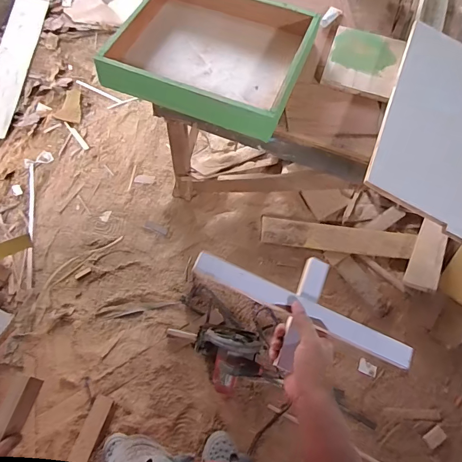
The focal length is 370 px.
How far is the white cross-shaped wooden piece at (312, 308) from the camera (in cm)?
59.6
